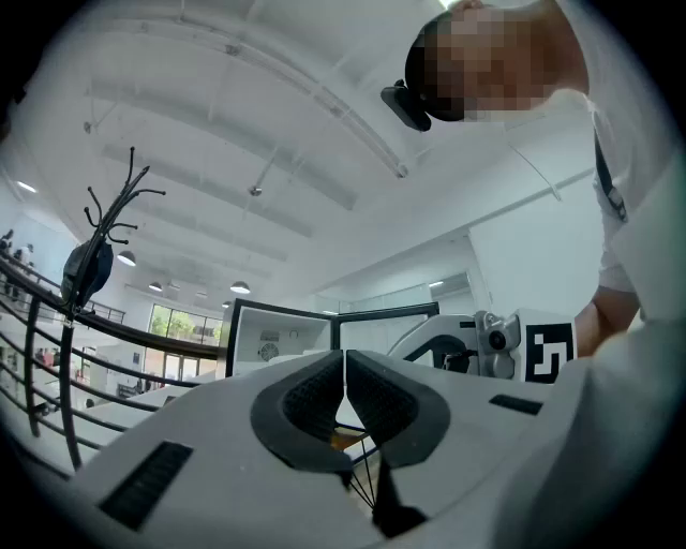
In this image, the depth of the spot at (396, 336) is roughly 2.0 feet.
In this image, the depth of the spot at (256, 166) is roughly 8.2 feet.
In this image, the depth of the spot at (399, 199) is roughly 8.8 feet.
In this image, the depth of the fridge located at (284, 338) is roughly 2.6 feet.
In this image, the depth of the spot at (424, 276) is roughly 12.9 feet.
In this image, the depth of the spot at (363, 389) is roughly 0.3 feet.
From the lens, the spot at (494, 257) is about 6.1 feet away.
